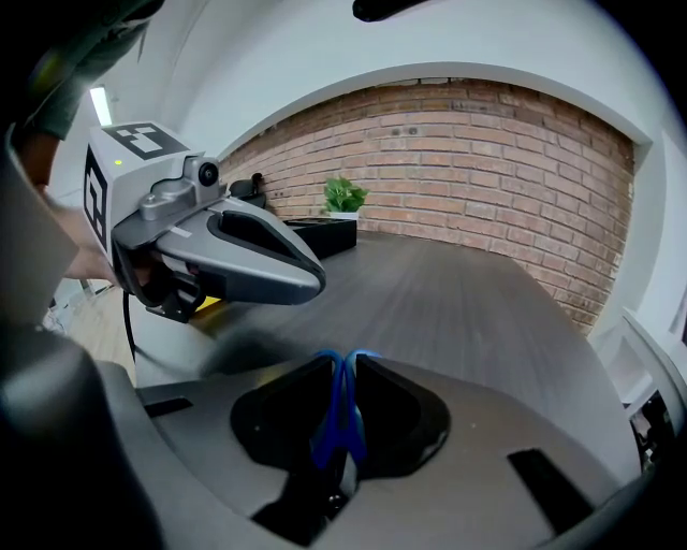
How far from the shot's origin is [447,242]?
57.7 centimetres

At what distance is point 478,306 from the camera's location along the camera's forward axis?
0.662ft

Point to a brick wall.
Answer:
[494, 161]

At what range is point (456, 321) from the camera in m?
0.177

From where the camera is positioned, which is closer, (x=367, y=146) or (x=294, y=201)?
(x=367, y=146)

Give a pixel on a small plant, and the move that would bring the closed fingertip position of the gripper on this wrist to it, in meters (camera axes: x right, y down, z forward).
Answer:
[344,198], offset (0.011, -0.313, 0.404)

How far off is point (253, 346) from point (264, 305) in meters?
0.075

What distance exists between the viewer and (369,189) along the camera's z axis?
2.201 feet

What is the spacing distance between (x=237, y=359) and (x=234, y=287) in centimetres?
9.3

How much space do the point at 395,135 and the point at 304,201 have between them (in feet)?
1.933

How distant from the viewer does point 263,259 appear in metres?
0.092

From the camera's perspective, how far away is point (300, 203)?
0.913 metres

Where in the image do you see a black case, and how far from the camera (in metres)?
(317, 235), 0.358 metres

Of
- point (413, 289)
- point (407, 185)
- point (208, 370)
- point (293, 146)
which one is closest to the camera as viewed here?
point (208, 370)

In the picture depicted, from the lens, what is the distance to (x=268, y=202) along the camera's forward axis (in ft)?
3.482

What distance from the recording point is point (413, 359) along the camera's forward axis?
0.135m

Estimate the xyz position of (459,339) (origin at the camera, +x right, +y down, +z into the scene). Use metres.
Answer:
(0.130, 0.071, 0.150)

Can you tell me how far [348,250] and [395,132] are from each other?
1.838 ft

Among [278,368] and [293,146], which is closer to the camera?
[278,368]

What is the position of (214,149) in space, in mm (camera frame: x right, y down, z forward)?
(-1247, -1224, 1082)
